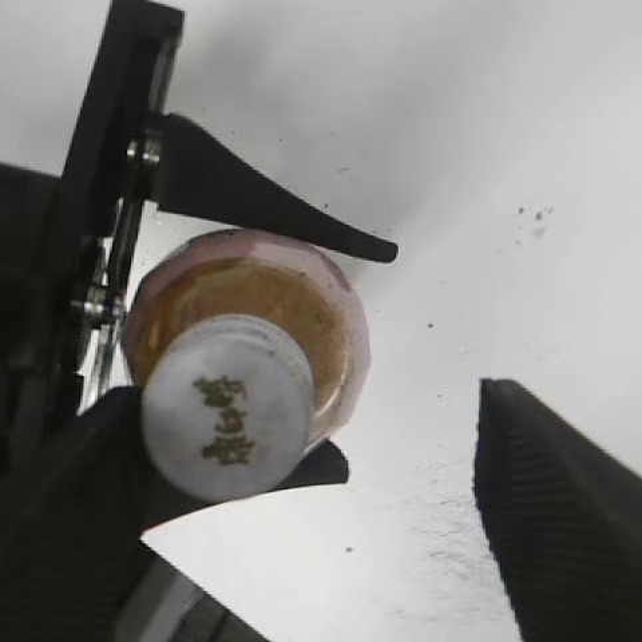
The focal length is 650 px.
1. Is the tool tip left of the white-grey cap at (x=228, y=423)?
No.
